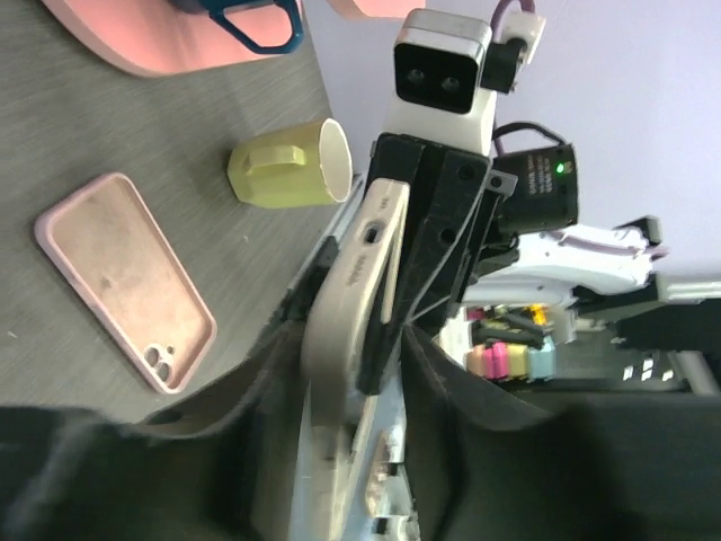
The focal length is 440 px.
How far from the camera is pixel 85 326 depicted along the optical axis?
29.4 centimetres

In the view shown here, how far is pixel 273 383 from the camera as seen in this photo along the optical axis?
8.8 centimetres

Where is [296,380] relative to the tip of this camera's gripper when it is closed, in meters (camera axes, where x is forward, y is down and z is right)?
(-0.032, 0.010, -0.014)

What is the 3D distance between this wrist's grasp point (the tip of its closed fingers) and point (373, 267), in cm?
3.6

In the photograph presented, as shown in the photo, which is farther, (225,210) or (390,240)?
(225,210)

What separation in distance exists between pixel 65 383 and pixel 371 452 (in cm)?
61.1

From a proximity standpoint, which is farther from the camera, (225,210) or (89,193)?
(225,210)

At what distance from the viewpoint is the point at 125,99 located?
33.7 centimetres

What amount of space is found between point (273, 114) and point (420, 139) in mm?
375

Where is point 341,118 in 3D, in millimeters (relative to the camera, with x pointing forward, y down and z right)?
(781, -272, -35)

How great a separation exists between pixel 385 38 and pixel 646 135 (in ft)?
1.420

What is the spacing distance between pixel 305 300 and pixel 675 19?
0.617 meters

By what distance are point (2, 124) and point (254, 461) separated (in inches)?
11.29

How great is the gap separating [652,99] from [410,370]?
2.414 feet

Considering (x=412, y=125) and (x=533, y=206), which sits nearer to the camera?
(x=412, y=125)

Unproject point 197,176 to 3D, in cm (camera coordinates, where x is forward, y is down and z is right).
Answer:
(41.0, -9.0, -15.2)

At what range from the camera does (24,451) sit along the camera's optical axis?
0.031 m

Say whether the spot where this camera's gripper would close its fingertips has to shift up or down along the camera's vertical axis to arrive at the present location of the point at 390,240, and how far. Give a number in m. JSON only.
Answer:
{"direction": "up", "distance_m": 0.028}

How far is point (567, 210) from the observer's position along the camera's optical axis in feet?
0.934

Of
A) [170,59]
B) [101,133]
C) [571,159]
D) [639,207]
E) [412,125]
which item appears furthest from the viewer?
[639,207]

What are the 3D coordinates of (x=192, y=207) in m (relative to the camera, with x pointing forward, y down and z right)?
(0.400, -0.059, -0.154)

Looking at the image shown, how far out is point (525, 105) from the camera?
69.0cm

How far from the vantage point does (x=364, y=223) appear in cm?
13.1

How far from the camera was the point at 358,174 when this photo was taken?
842 mm

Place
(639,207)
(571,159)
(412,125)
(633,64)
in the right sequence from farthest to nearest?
(639,207), (633,64), (571,159), (412,125)

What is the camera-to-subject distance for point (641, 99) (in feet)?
2.133

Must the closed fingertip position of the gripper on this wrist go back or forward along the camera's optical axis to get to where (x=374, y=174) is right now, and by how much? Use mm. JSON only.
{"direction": "forward", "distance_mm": 76}
